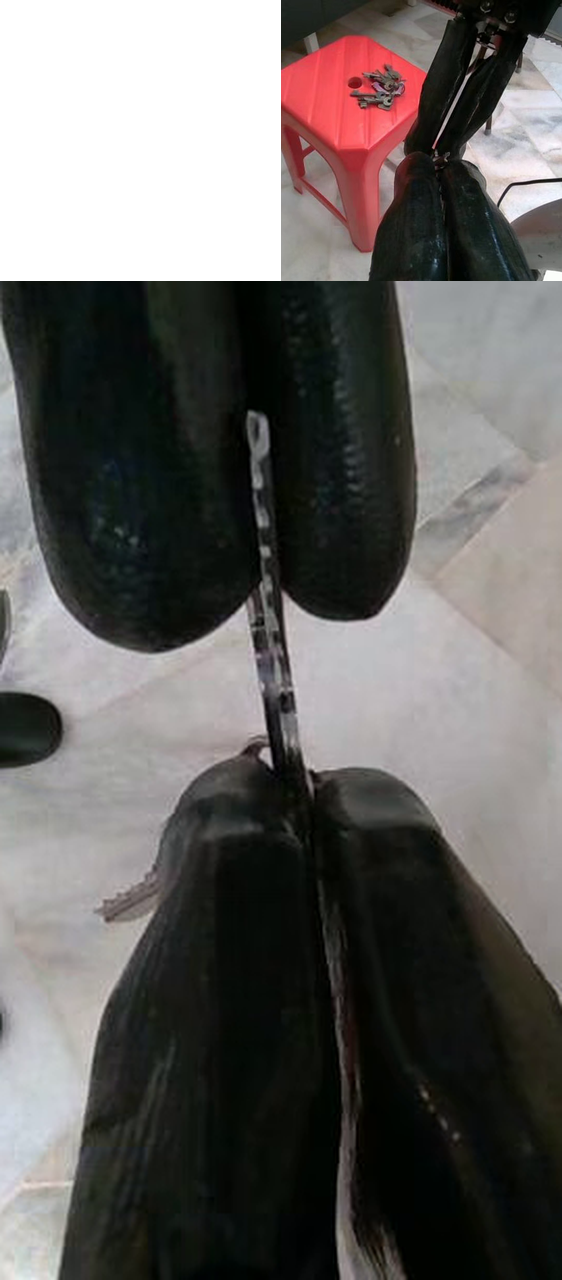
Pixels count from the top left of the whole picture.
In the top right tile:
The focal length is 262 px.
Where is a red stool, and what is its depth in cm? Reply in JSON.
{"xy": [337, 116], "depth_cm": 45.8}
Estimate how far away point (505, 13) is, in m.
0.090
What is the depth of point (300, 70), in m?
0.516
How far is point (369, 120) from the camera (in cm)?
45.9
